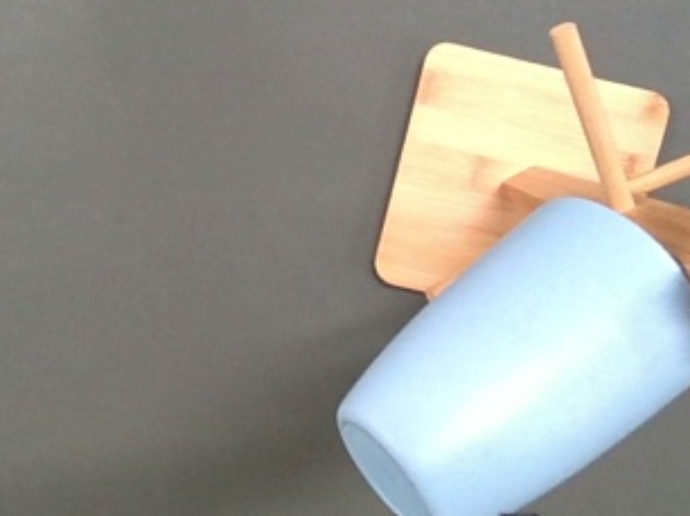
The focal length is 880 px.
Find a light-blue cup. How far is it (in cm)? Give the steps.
Location: (573, 330)
Opposite edges: (376, 487), (669, 254)
Apparent size = √((669 − 376)² + (487 − 254)²) = 374 px
Real size ≈ 12.3 cm
Depth = focal length × real size / apparent size = 880 × 12.3 / 374 = 28.9 cm
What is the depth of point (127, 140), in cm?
58.8
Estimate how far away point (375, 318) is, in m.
0.60
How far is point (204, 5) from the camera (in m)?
0.57
